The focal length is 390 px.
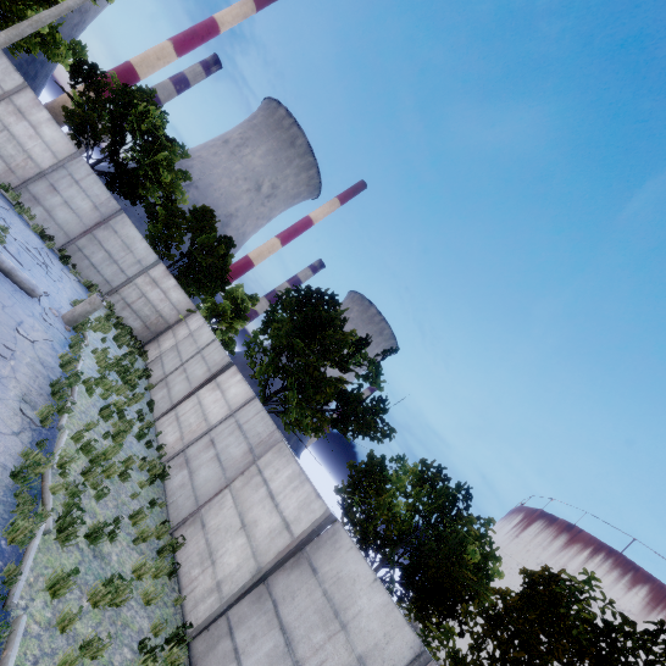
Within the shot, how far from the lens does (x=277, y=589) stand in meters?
7.22

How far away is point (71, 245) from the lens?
18734 millimetres

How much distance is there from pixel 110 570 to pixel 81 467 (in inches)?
94.1

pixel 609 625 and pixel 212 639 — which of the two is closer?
pixel 609 625

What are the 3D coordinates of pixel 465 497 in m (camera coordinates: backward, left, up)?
(-13.87, -4.66, -5.88)

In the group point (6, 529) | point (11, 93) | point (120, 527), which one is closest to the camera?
point (6, 529)

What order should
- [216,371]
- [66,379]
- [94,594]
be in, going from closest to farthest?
[94,594], [66,379], [216,371]

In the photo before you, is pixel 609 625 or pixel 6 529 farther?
pixel 609 625

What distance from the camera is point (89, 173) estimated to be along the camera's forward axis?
18.5 m

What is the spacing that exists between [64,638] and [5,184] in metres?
19.5

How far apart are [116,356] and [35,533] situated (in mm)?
11167

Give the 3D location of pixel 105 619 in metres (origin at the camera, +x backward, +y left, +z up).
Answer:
(-5.70, 3.59, -4.50)

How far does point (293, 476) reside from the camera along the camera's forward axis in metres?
9.04

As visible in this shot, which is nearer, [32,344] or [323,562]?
[323,562]

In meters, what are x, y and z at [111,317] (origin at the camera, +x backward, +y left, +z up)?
(-18.96, 11.11, 0.73)

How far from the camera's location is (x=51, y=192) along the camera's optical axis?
17.9 m

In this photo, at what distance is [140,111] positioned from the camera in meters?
23.5

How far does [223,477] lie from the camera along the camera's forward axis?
10.3 meters

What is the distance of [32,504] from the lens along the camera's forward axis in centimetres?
557

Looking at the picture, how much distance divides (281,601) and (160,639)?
221 cm

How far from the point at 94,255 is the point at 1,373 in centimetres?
1364

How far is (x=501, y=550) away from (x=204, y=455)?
73.2m

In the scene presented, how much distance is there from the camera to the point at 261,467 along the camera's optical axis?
9.76 meters
